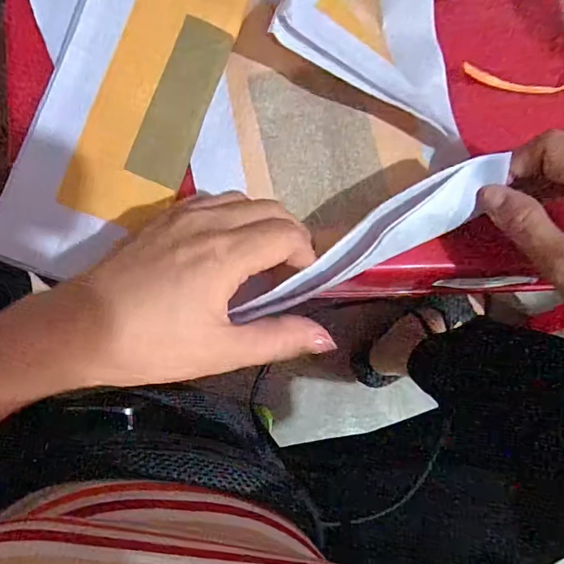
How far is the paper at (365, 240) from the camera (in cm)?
26.0
